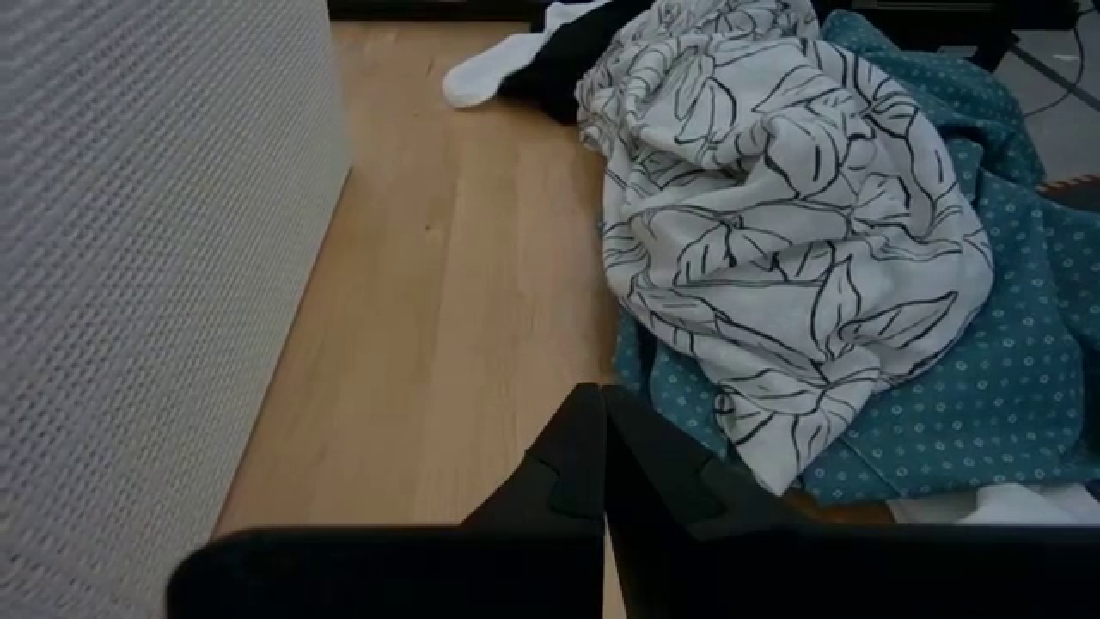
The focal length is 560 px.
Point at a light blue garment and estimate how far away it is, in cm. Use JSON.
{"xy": [975, 427], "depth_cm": 21.7}
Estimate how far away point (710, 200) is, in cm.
22.9
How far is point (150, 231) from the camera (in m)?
0.167
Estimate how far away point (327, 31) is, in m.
0.314
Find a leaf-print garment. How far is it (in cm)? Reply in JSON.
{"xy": [800, 258], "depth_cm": 22.3}
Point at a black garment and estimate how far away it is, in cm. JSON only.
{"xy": [540, 85], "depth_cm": 45.3}
